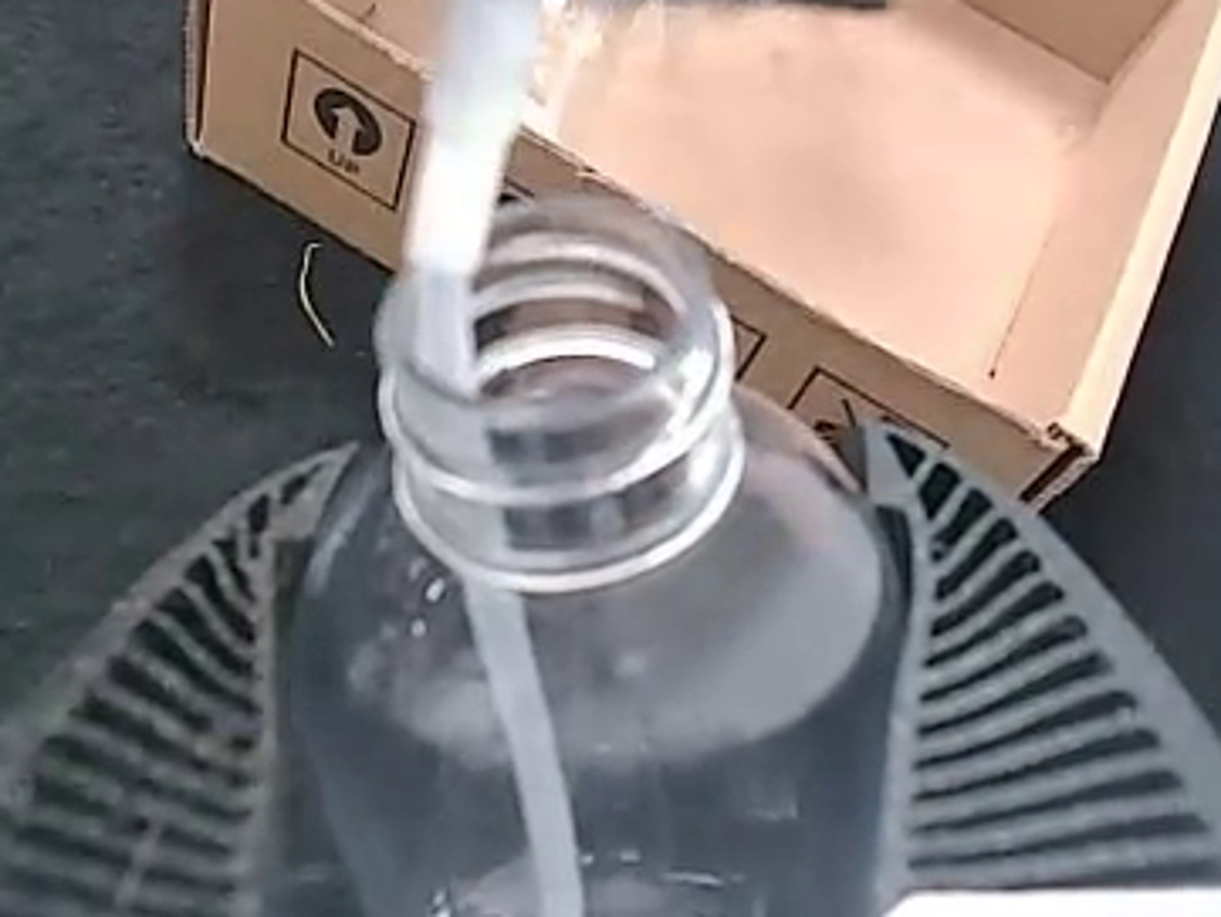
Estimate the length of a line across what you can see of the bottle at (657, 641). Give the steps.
Actual size ≈ 3.9 cm
Opposite edges: (292, 641), (901, 641)
Size in pixels = 901 − 292 = 609 px
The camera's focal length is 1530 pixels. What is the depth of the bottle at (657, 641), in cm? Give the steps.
Distance from the camera = focal length × actual size ÷ size in pixels = 1530 × 3.9 ÷ 609 = 9.8 cm
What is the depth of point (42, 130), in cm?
26.6
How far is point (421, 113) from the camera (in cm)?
24.1
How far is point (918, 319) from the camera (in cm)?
29.5
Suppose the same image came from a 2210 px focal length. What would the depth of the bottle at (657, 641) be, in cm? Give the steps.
Distance from the camera = focal length × actual size ÷ size in pixels = 2210 × 3.9 ÷ 609 = 14.2 cm
